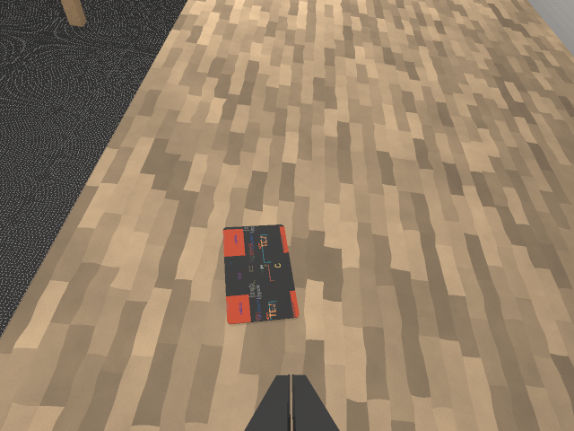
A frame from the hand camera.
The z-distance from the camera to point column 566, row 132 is 45.8cm.
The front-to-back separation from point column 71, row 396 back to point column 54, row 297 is 3.5cm.
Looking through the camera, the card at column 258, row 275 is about 28.5cm away.
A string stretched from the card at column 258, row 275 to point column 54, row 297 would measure 14.9cm.
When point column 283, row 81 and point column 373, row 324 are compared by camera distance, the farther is point column 283, row 81.
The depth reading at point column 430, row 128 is 43.0cm.
